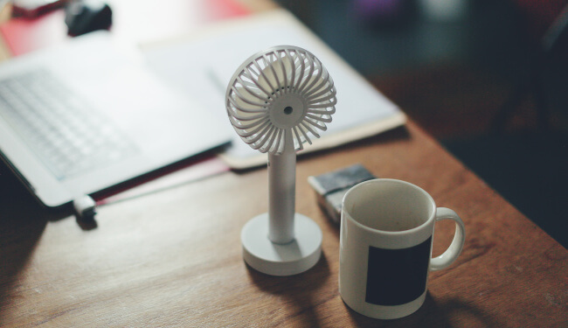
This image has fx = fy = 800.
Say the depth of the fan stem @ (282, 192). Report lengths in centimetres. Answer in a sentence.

The z-distance from the camera to the fan stem @ (282, 192) is 71.1 centimetres.

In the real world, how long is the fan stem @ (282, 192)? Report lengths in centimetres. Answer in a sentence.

The overall length of the fan stem @ (282, 192) works out to 10.1 centimetres.

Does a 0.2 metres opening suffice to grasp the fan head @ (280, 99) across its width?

yes

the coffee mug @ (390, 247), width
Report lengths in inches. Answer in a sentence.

Edge to edge, the coffee mug @ (390, 247) spans 3.8 inches.

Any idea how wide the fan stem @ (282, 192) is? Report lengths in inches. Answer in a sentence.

To fit around the fan stem @ (282, 192), the fingers should spread 0.9 inches.

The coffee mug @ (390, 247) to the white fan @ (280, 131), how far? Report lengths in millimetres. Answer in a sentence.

The direct distance between the coffee mug @ (390, 247) and the white fan @ (280, 131) works out to 132 millimetres.

